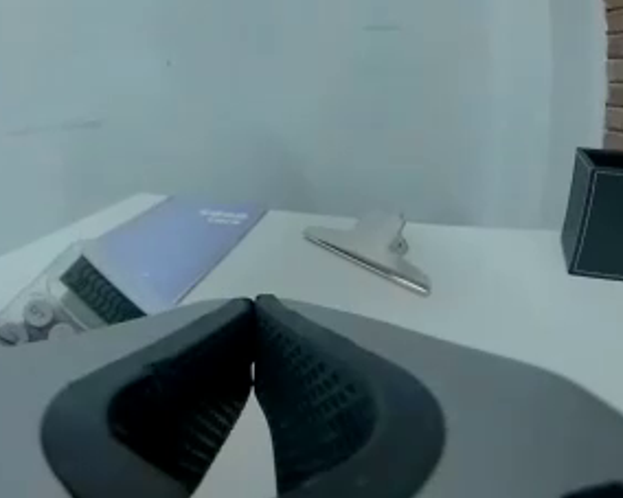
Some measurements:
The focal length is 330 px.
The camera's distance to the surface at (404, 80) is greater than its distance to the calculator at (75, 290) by 599 mm.
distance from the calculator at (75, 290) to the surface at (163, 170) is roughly 641 mm
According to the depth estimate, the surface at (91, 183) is 721 mm from the camera.
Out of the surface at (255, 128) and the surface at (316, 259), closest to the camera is the surface at (316, 259).
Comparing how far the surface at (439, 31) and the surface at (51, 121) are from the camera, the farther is the surface at (439, 31).
